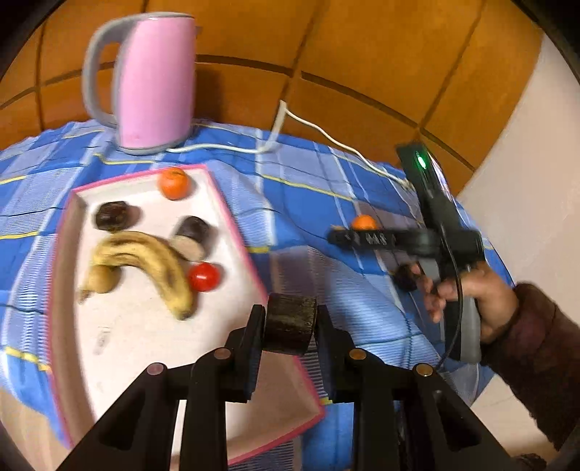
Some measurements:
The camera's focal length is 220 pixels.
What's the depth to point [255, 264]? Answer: 222 mm
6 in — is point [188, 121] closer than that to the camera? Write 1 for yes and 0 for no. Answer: 0
